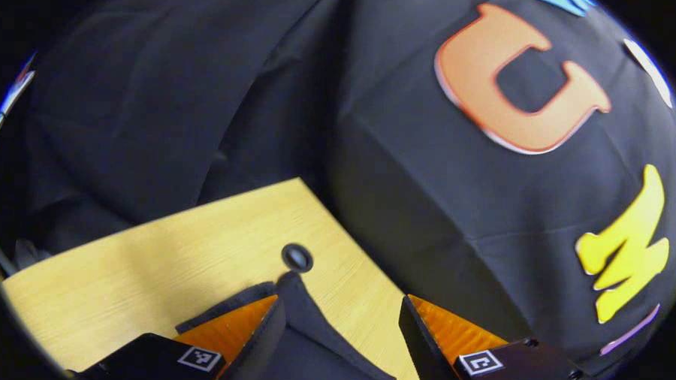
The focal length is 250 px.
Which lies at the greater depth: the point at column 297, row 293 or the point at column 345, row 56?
The point at column 345, row 56
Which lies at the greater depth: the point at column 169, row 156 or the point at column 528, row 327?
The point at column 169, row 156
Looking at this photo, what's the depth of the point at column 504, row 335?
35.7 centimetres
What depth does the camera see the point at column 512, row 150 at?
33.6 centimetres
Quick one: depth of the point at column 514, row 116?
32.5 centimetres
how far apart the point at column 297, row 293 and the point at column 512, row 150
43.1 centimetres
